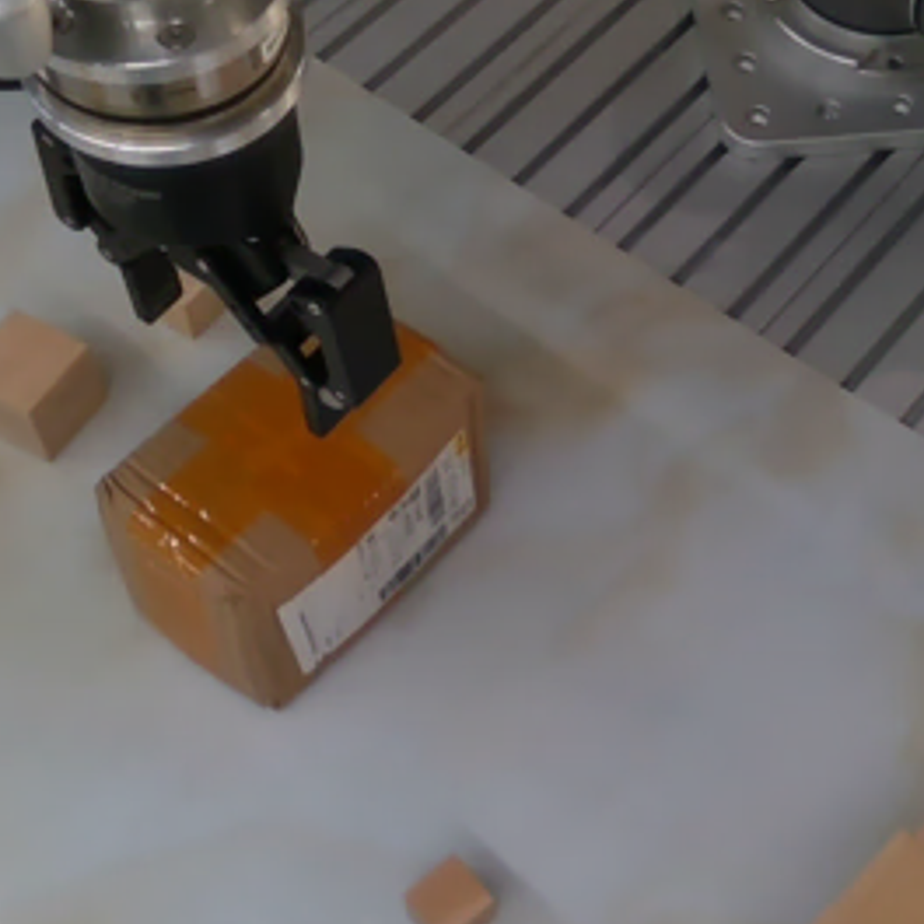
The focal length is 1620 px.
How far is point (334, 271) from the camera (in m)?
0.542
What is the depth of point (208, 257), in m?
0.558
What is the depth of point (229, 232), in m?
0.531
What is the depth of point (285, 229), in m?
0.550
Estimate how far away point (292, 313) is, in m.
0.579
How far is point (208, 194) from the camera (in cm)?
51.3
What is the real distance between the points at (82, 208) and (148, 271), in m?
0.038
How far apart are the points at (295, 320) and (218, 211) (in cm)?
6.7
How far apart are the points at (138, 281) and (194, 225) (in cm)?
12.3
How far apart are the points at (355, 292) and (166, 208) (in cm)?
6.9
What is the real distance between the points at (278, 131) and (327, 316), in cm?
6.3
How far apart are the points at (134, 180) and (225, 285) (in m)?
0.064
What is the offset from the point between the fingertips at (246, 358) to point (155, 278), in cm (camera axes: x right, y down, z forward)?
-3.6, -3.2, -0.4
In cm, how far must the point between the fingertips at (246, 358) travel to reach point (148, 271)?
5.1
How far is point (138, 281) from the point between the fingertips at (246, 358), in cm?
5.1
